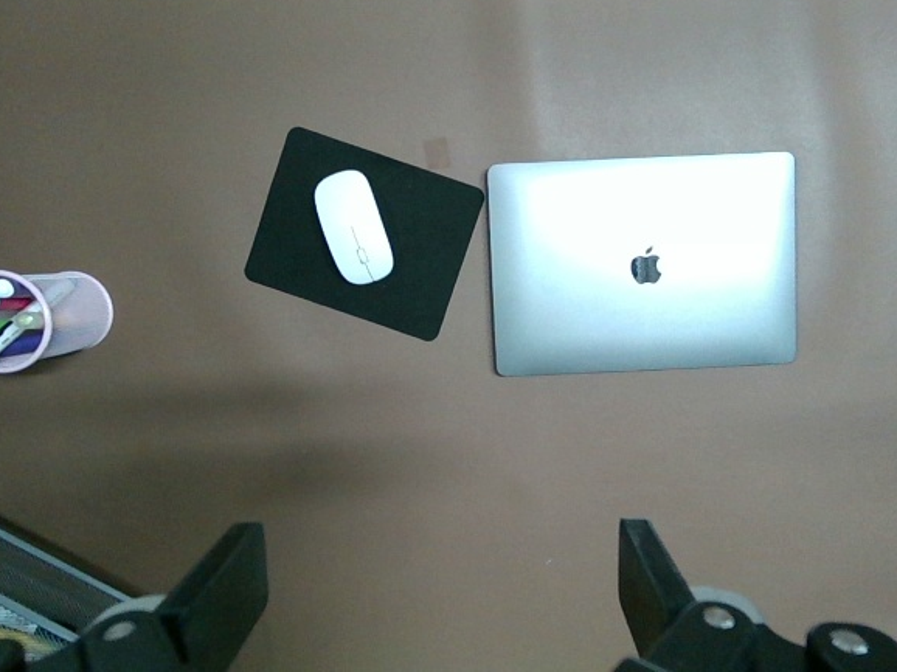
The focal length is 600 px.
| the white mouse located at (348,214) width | 0.056 metres. |
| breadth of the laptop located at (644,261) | 0.208 metres. |
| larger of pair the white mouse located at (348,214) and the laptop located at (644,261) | The laptop. |
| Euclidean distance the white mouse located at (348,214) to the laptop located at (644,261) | 0.295 metres. |
